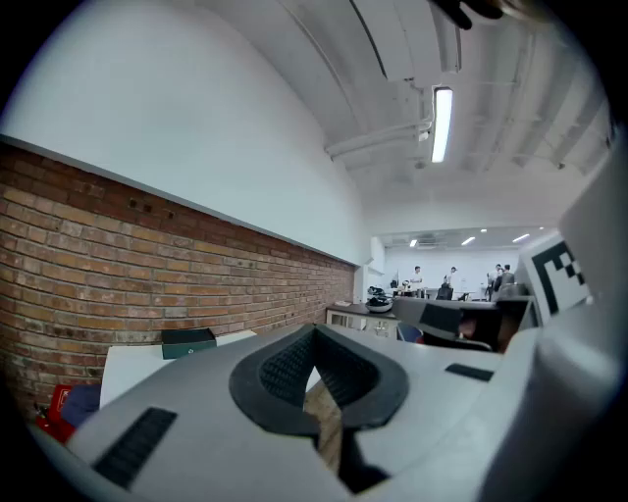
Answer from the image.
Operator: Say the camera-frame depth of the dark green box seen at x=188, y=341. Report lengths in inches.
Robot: 18.9 in.
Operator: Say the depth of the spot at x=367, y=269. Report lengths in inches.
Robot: 129.3 in.
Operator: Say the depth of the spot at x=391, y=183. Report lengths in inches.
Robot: 120.8 in.
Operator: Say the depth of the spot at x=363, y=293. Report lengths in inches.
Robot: 119.0 in.
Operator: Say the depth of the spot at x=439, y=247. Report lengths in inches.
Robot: 223.5 in.
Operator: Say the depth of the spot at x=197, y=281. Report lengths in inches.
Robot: 26.3 in.
